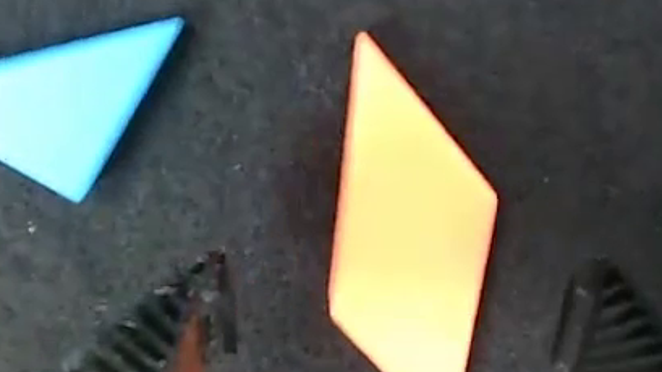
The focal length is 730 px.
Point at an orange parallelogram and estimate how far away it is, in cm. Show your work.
Location: (411, 232)
Edge pixels: (333, 227), (491, 244)
Apparent span = sqrt((491 - 333)^2 + (244 - 227)^2) = 159 px
Real span ≈ 2.8 cm
Depth = focal length * real span / apparent span = 730 * 2.8 / 159 = 12.9 cm
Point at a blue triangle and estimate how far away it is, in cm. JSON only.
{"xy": [49, 96], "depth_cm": 11.6}
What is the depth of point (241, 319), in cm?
13.9
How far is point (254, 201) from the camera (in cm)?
13.0
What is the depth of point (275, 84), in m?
0.122
